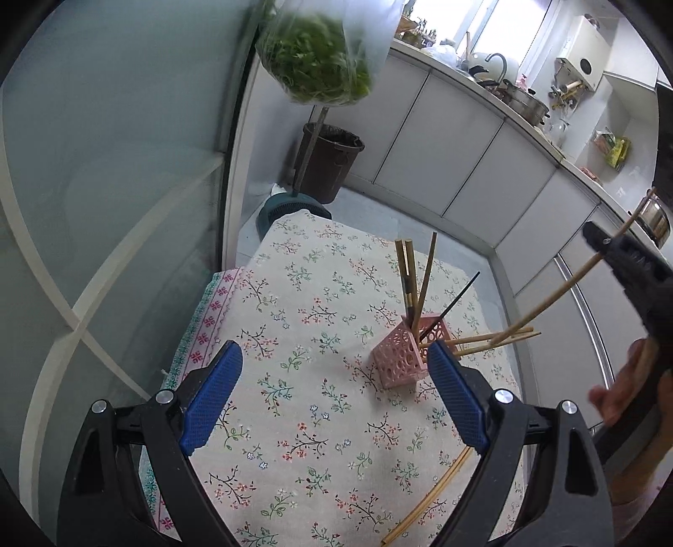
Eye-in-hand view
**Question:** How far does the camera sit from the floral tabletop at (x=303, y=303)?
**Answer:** Around 40.8 cm.

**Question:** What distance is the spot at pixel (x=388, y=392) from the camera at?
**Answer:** Around 35.5 cm.

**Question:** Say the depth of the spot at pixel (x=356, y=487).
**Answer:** Around 24.5 cm.

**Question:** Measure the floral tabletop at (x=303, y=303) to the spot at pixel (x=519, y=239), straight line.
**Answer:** Around 126.0 cm.

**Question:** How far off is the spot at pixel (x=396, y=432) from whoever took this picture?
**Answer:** Around 31.3 cm.

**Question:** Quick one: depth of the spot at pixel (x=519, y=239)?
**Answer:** Around 111.1 cm.

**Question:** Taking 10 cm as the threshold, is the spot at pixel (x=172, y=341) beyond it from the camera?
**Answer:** Yes.

